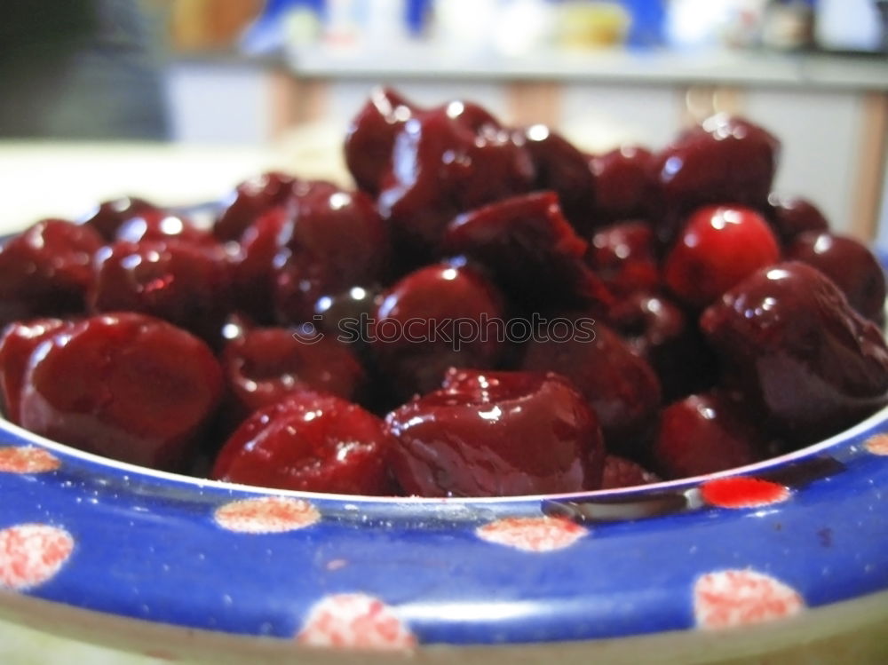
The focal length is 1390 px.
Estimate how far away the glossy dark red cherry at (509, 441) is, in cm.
14.2
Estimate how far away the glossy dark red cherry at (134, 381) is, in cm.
15.6
